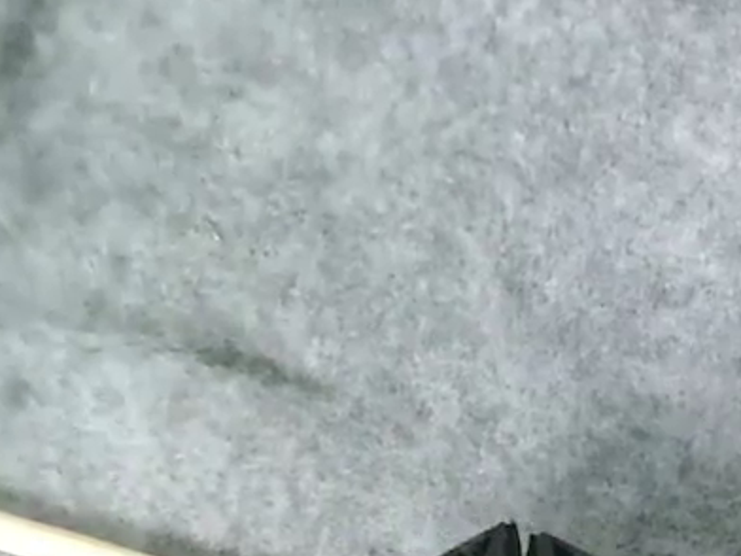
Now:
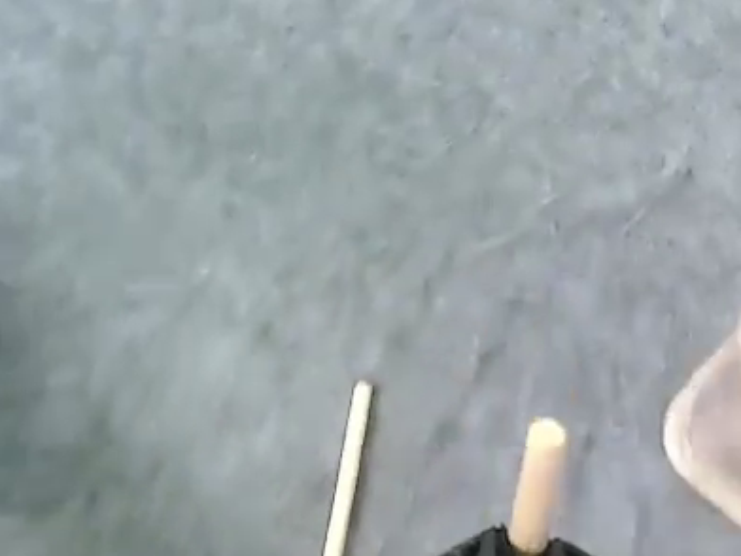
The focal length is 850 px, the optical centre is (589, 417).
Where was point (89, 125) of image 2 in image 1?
out of view
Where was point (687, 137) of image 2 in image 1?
out of view
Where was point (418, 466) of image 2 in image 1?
out of view
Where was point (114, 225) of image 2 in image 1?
out of view
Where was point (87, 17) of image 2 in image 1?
out of view
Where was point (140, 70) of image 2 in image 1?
out of view
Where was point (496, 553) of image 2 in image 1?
on the gripper
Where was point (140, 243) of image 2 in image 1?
out of view
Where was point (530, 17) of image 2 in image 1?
out of view
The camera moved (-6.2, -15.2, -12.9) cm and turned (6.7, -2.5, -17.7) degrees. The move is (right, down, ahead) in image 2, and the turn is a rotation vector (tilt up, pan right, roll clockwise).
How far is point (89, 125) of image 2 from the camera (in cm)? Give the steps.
In image 1: out of view, so can't triangulate
Depth by eye ≈ 30.6 cm
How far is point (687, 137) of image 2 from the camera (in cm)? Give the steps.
In image 1: out of view, so can't triangulate
Depth by eye ≈ 29.6 cm
